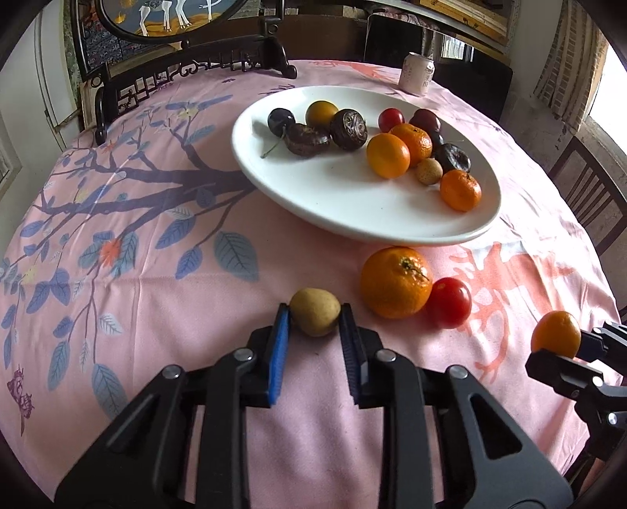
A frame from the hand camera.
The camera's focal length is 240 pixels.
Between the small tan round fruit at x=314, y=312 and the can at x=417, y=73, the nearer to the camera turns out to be the small tan round fruit.
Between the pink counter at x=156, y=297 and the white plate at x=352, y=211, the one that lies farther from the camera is the white plate.
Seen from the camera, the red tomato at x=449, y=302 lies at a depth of 115 mm.
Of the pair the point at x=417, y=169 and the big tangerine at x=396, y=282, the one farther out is the point at x=417, y=169.
